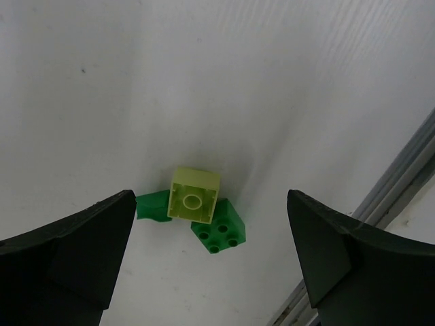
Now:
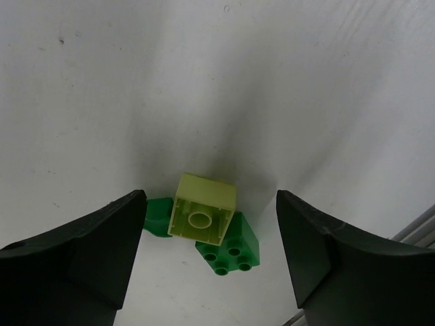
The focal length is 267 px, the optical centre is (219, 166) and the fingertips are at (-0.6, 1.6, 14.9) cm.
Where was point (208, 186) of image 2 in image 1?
[197, 174]
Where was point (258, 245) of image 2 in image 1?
[243, 224]
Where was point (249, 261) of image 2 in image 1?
[236, 237]
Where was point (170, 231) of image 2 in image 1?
[169, 214]
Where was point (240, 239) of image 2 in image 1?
[226, 217]
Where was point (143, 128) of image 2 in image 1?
[143, 132]
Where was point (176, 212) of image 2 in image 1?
[173, 195]
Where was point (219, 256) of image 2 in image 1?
[211, 236]
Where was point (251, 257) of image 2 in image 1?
[237, 233]
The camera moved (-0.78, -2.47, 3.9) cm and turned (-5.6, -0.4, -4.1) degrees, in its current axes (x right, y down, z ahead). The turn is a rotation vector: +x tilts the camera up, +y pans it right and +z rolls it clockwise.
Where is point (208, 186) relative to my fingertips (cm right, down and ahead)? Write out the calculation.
Same point in image 1: (197, 174)
Lens distortion: small
With the camera's turn undone = (197, 174) rotated by (5.6, 0.4, 4.1) degrees = (199, 146)
Disparity in y = 146 - 186 = -40 px
Pixels from centre = 146 - 166 = -20 px
Depth = (focal length × move down - pixels from centre × move ahead) / disparity = (267 × (-2.47) - (-20) × 3.9) / (-40) = (-659.49 - (-78)) / (-40) = -581.49 / (-40) = 14.5 cm
Right of the camera = (x - centre x) × depth / focal length = (208 - 219) × 14.5 / 267 = -0.6 cm
Down from the camera = (y - centre y) × depth / focal length = (186 - 166) × 14.5 / 267 = 1.1 cm
Offset = (right, down, depth) - fingertips = (-0.6, 1.1, 14.5) - (-0.6, 1.6, 14.9) = (0.0, -0.5, -0.4) cm
Is that point where the fingertips would close? yes
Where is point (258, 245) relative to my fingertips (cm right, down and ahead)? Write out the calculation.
Same point in image 1: (243, 224)
Lens distortion: small
With the camera's turn undone = (243, 224) rotated by (5.6, 0.4, 4.1) degrees = (241, 199)
Disparity in y = 199 - 245 = -46 px
Pixels from centre = 199 - 166 = 33 px
Depth = (focal length × move down - pixels from centre × move ahead) / disparity = (267 × (-2.47) - 33 × 3.9) / (-46) = (-659.49 - 128.7) / (-46) = -788.19 / (-46) = 17.1 cm
Right of the camera = (x - centre x) × depth / focal length = (258 - 219) × 17.1 / 267 = 2.5 cm
Down from the camera = (y - centre y) × depth / focal length = (245 - 166) × 17.1 / 267 = 5.1 cm
Offset = (right, down, depth) - fingertips = (2.5, 5.1, 17.1) - (-0.6, 1.6, 14.9) = (3.1, 3.5, 2.2) cm
Is that point where the fingertips would close? no
